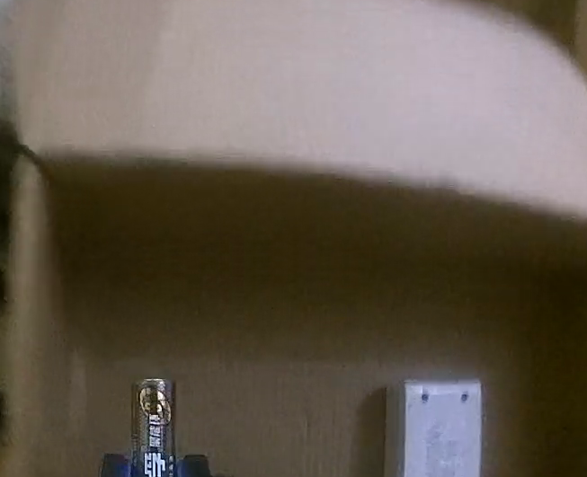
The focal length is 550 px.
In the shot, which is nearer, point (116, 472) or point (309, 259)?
point (116, 472)

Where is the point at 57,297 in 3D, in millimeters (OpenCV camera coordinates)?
(-83, 20, 181)

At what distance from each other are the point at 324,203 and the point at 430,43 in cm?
11.0

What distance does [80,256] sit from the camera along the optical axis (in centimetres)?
21.6

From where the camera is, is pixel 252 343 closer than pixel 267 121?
No

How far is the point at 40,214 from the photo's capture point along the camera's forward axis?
14.0 centimetres

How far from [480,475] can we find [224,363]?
147mm

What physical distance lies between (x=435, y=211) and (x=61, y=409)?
0.513 feet

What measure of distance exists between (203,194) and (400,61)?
0.340ft

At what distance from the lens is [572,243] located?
0.707 feet

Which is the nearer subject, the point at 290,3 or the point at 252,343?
the point at 290,3

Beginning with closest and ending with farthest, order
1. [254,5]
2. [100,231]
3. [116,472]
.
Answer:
[116,472]
[100,231]
[254,5]

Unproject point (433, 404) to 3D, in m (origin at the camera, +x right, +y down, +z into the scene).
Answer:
(0.066, 0.072, 0.238)

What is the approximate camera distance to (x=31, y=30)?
0.139 m

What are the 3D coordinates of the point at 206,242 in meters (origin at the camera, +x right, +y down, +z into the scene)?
(-0.034, 0.002, 0.216)

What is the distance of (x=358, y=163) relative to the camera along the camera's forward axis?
16.4 cm

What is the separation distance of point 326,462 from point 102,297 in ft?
0.410

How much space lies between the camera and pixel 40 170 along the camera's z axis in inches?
5.44

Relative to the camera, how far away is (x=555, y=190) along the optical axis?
19.2cm

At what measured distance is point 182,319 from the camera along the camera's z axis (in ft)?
0.774

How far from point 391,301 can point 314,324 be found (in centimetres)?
4.3

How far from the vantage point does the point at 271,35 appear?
19.9 centimetres

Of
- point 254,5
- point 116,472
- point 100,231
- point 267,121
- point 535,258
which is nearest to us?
point 116,472
